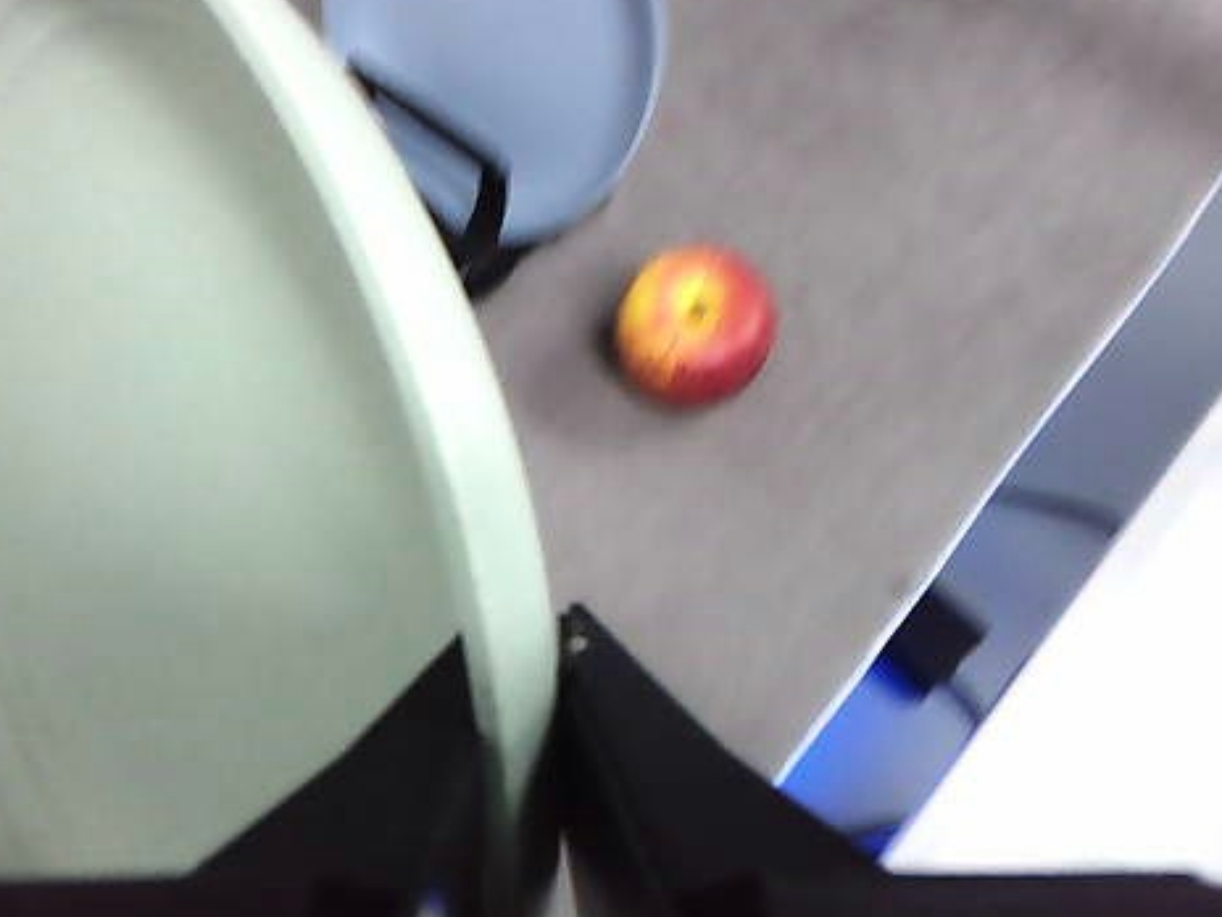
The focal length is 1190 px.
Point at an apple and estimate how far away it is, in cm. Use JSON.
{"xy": [699, 312], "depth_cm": 52.1}
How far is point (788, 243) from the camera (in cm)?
61.9
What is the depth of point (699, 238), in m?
0.620
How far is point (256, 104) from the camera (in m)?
0.147
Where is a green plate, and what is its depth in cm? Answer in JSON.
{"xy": [164, 480], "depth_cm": 18.2}
